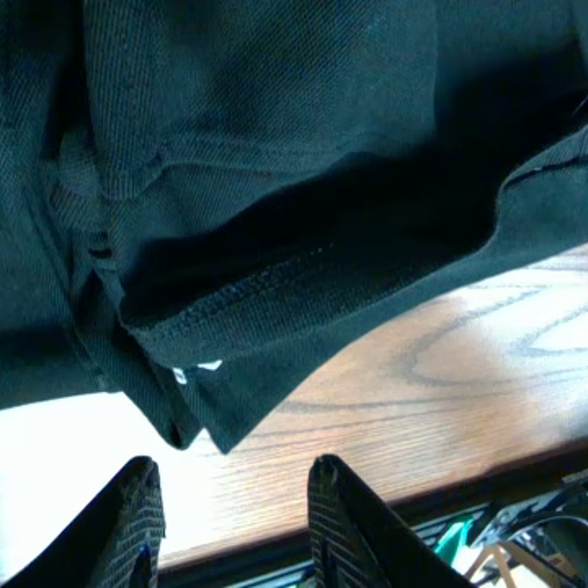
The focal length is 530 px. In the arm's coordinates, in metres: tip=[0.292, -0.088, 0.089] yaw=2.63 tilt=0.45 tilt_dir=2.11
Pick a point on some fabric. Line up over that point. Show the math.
Fabric: at (103, 195)
Where the gripper would land: (132, 259)
Error right in the picture: about -0.005 m
Error up in the picture: about 0.020 m
Picture right, in the arm's axes = (cos(yaw), sin(yaw)) = (cos(2.63), sin(2.63)) = (-0.872, 0.490)
Picture up, in the arm's axes = (-sin(yaw), cos(yaw)) = (-0.490, -0.872)
Move = error right * picture right + error up * picture up = -0.005 * (-0.872, 0.490) + 0.020 * (-0.490, -0.872) = (-0.005, -0.020) m
Target = tip + move = (0.292, -0.088) + (-0.005, -0.020) = (0.287, -0.108) m
Length of the move = sqrt((-0.005)^2 + (-0.020)^2) = 0.021 m
Already lined up (within 0.02 m)? 0.021 >= 0.02, so no
